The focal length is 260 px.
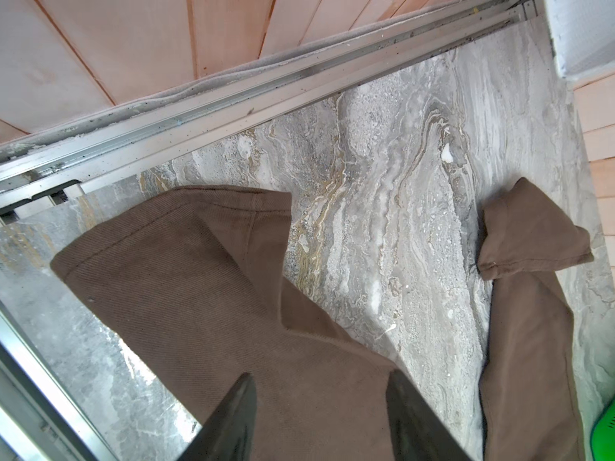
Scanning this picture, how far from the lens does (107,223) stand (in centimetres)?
18.5

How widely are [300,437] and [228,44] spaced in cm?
32.9

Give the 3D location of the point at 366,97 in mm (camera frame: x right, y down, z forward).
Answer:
(60, -126, 262)

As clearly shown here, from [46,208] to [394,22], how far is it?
394 millimetres

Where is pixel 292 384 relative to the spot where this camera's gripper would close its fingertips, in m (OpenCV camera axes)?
(-0.017, 0.074, 0.133)

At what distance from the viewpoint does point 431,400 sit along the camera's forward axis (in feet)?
0.965

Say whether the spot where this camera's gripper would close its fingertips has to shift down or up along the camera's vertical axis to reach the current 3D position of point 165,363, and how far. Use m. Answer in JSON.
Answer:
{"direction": "down", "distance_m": 0.039}

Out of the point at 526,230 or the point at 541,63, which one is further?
the point at 541,63

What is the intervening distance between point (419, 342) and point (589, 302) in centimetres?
38.5

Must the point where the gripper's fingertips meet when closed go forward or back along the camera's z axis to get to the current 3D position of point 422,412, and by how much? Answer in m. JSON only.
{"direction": "back", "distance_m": 0.024}

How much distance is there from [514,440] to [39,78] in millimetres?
622

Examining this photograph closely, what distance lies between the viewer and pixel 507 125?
0.339 metres

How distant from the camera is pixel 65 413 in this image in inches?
7.22

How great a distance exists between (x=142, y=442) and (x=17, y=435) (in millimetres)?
72

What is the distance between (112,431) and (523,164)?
1.721 ft

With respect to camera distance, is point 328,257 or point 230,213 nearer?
point 230,213

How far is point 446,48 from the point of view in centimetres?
30.3

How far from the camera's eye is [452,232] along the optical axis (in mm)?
306

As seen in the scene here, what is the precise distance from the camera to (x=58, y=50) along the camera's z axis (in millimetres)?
161

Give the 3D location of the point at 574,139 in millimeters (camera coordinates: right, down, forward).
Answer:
(431, -137, 398)

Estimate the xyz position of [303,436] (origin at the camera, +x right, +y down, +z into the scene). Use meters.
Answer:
(-0.003, 0.177, 0.231)

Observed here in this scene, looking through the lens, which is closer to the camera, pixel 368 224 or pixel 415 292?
pixel 368 224

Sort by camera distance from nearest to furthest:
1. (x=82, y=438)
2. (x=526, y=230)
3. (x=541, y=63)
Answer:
(x=82, y=438) < (x=526, y=230) < (x=541, y=63)

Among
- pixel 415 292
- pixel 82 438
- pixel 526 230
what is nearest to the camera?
pixel 82 438

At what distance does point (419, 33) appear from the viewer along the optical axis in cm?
32.1

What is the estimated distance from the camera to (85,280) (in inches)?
7.07

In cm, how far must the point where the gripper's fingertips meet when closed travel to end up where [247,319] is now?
12.9
